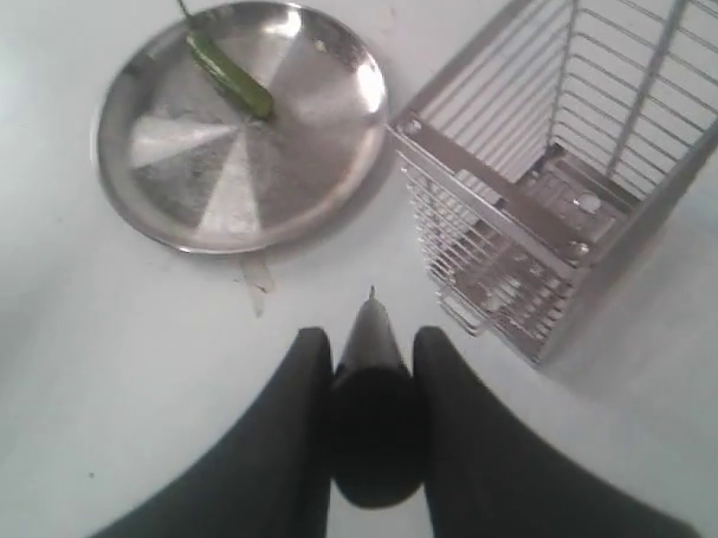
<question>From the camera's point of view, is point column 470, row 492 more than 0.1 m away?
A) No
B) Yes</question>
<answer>A)</answer>
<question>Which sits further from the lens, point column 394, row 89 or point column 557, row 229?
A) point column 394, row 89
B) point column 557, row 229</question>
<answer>A)</answer>
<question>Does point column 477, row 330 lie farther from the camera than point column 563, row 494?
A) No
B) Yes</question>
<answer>B)</answer>
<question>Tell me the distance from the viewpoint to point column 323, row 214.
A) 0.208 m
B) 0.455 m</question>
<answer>B)</answer>
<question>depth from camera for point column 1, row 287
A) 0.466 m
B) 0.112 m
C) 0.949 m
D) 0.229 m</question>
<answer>A)</answer>
